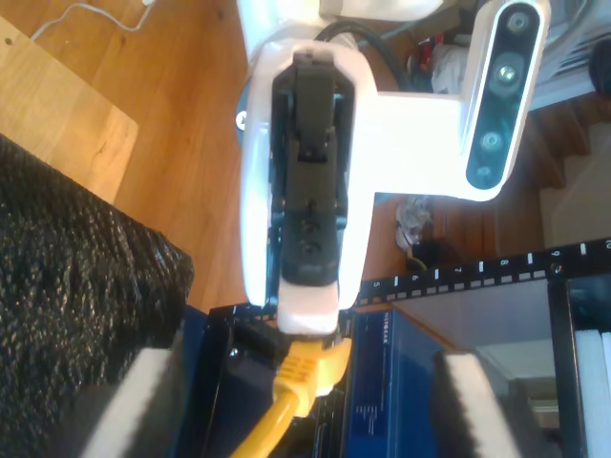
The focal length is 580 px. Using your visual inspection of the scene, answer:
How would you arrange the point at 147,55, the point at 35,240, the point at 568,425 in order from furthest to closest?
the point at 147,55 → the point at 35,240 → the point at 568,425

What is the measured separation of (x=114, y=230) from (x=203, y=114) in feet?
5.35

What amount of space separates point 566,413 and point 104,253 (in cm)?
42.9

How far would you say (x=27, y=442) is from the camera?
48.1 centimetres

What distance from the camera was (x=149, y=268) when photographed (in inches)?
23.93

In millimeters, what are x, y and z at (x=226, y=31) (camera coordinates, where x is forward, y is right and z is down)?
(2338, -342, -784)

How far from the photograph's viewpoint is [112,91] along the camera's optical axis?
180.9 cm

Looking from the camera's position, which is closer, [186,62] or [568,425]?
[568,425]

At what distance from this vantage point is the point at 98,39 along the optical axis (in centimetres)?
180.0

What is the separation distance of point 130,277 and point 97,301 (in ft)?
0.15

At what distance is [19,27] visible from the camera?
158.5 cm

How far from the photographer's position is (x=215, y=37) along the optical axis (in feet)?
7.46

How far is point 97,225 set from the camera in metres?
0.56

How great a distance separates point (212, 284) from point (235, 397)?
134.1 cm

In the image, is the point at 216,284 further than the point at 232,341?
Yes

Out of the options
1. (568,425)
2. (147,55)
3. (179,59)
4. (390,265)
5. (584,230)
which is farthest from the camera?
(584,230)

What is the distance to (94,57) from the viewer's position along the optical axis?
1773 millimetres

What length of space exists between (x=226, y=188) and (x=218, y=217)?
0.13 meters

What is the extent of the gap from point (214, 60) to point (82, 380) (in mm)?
1891

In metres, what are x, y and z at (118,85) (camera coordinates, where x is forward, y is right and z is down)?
(1.835, -0.606, -0.444)

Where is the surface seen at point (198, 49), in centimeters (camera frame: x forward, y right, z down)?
(218.2, -42.6, -66.4)

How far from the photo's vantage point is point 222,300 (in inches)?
81.11
